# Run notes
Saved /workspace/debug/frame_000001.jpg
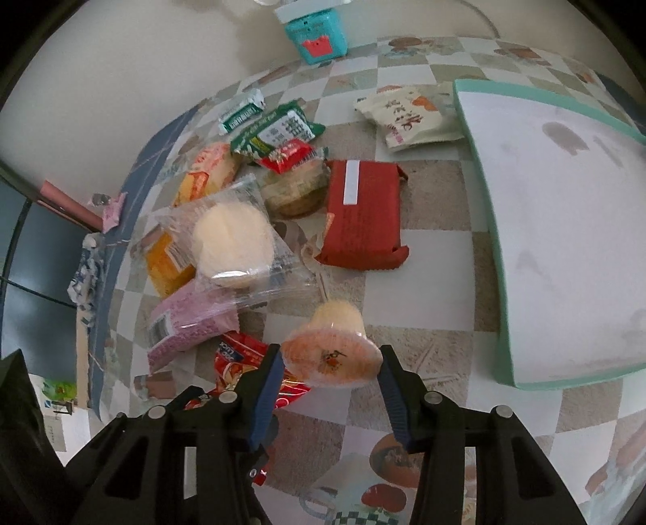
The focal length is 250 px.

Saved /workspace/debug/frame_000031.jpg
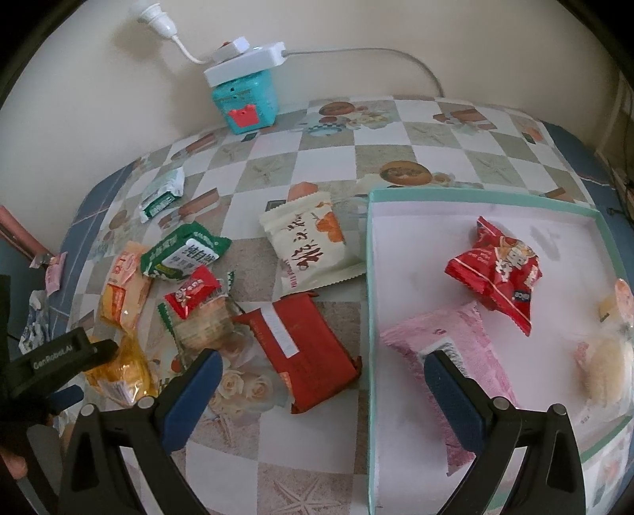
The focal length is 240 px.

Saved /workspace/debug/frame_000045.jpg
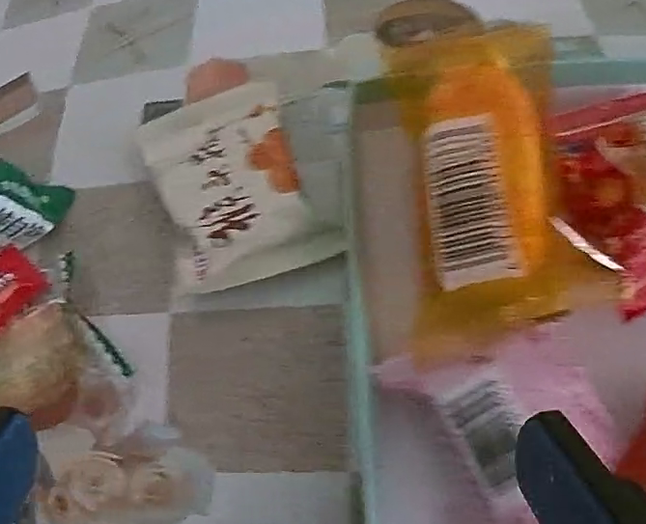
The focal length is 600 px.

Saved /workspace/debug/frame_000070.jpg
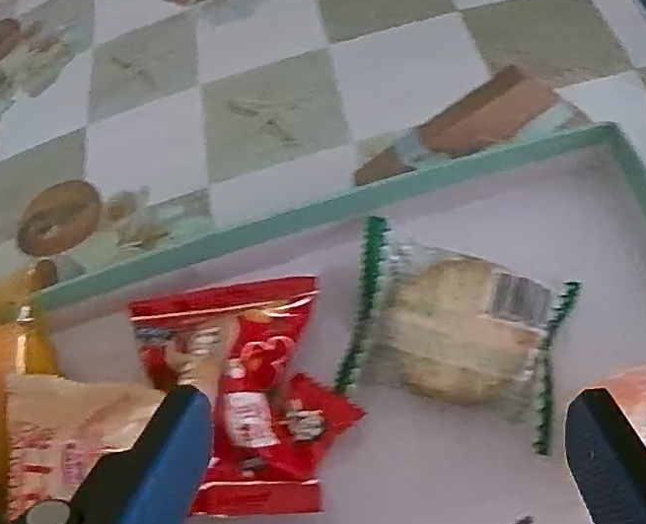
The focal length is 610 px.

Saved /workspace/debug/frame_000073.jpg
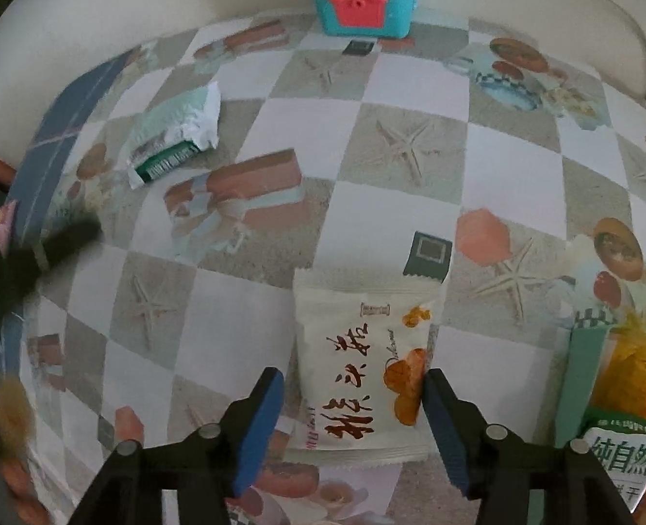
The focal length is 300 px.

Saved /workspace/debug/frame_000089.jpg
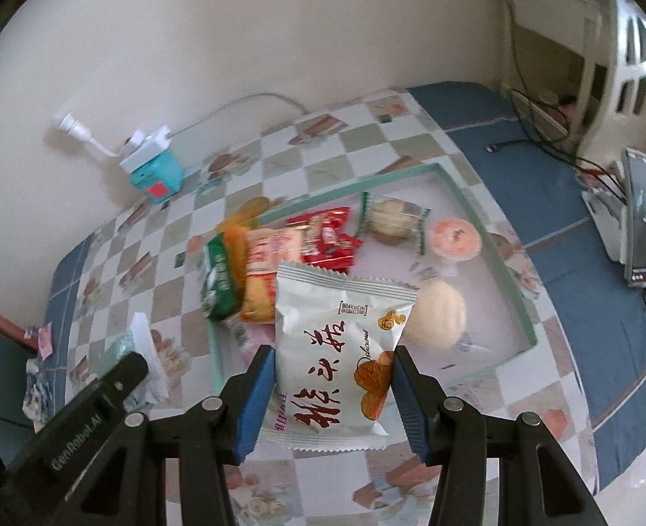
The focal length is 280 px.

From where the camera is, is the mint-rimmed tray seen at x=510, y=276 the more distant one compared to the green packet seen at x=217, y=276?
No.
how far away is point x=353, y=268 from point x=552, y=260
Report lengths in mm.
230 millimeters.
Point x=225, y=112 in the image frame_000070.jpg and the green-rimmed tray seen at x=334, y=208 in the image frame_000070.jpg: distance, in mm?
95 millimeters.
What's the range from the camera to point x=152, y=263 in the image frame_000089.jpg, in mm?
395 millimeters.
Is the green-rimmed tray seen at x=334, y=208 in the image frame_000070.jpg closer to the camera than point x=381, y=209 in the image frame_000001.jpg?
No.
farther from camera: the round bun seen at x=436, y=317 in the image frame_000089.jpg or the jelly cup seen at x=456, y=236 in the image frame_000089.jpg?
The jelly cup.
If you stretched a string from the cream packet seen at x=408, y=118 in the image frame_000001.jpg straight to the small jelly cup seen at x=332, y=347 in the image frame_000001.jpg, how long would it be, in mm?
174 millimeters.
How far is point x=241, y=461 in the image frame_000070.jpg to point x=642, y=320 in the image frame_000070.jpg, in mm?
148 millimeters.
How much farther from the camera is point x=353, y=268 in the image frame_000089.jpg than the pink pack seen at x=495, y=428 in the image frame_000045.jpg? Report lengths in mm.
124 millimeters.
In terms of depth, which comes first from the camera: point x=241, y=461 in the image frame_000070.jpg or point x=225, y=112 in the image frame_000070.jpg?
Point x=241, y=461 in the image frame_000070.jpg.
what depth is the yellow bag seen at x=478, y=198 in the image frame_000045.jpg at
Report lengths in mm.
170 millimeters.
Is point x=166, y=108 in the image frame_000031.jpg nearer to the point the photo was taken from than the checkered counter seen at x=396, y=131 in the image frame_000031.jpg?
No.
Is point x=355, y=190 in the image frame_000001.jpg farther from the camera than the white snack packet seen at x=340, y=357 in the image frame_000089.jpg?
Yes.
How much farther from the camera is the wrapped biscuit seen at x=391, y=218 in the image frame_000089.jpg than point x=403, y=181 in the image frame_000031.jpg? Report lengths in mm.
64 millimeters.
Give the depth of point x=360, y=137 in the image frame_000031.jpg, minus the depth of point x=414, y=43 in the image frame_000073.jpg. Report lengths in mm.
75 millimeters.
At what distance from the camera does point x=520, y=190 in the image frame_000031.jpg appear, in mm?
187 millimeters.
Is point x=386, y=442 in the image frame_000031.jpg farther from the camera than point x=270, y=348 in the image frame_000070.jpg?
No.
